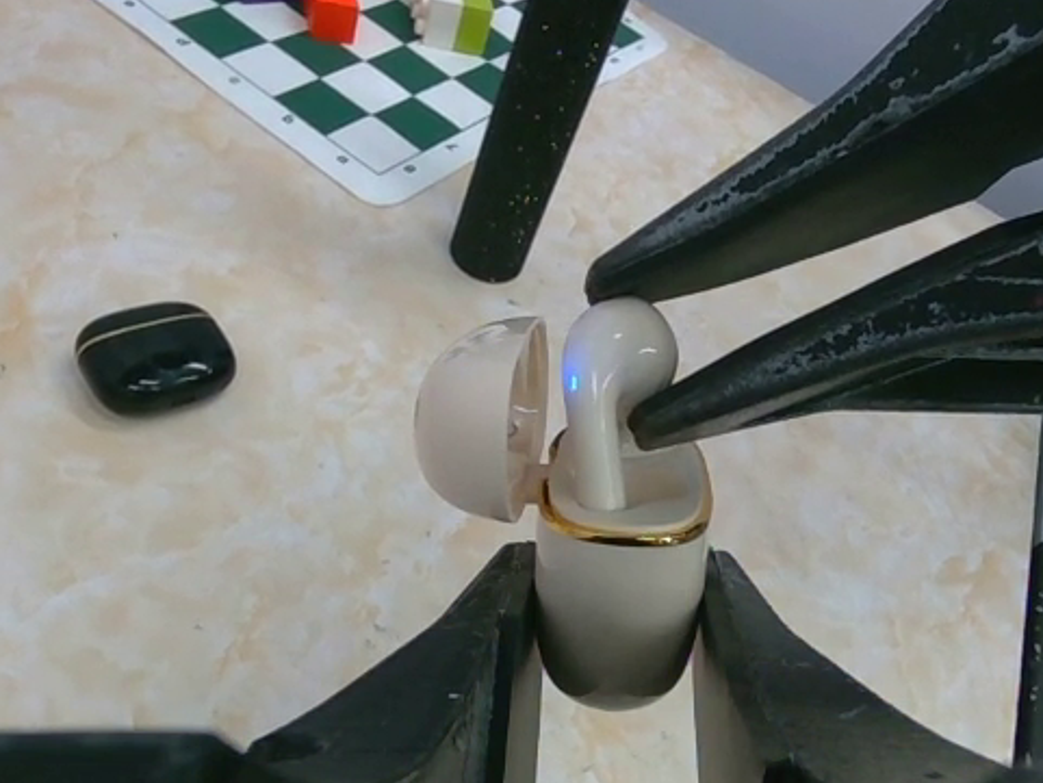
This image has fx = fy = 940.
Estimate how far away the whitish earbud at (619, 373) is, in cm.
11.8
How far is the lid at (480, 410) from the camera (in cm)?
11.6
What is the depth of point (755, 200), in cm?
11.0
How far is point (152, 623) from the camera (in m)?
0.32
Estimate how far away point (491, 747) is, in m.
0.09
